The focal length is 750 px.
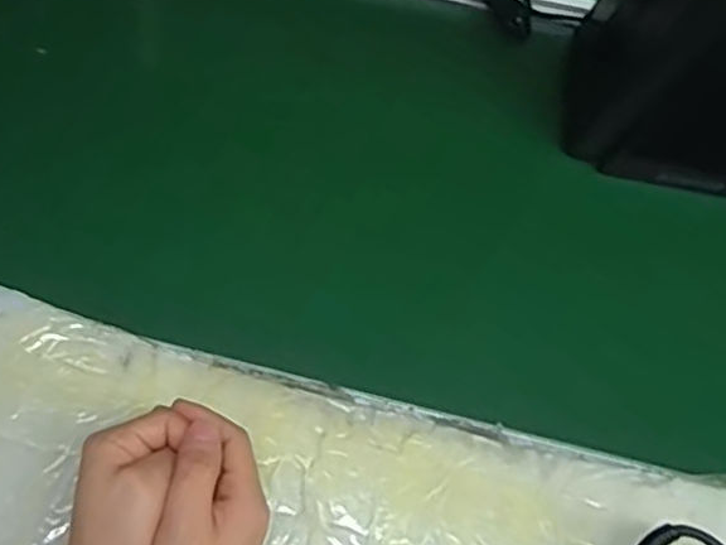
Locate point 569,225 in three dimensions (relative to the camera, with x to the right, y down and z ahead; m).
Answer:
(0.199, -0.051, 0.814)

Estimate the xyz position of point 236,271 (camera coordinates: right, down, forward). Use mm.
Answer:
(-145, -2, 841)

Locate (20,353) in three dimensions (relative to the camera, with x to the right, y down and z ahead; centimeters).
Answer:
(-23.3, 5.6, 48.6)

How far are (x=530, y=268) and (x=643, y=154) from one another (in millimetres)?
201

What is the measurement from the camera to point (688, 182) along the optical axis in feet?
2.224

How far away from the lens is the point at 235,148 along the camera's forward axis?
2.637 ft

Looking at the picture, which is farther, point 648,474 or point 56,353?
point 648,474

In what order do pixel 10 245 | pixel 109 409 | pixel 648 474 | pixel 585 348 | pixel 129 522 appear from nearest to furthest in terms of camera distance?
pixel 129 522, pixel 109 409, pixel 648 474, pixel 10 245, pixel 585 348

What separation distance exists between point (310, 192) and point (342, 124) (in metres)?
0.083

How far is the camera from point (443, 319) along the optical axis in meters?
0.846

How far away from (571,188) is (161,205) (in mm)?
423

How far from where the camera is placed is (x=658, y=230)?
0.782m

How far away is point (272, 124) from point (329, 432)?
0.400 meters

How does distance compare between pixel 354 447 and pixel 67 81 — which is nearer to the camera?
pixel 354 447

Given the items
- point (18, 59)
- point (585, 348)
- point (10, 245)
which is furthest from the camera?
point (585, 348)

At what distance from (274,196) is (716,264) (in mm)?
422

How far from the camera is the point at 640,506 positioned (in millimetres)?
534

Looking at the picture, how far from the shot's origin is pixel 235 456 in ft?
1.403

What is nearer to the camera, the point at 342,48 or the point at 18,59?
the point at 18,59

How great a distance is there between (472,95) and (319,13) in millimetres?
179

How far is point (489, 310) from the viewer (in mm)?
836

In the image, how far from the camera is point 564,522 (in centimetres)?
52.4

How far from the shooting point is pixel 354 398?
539 mm
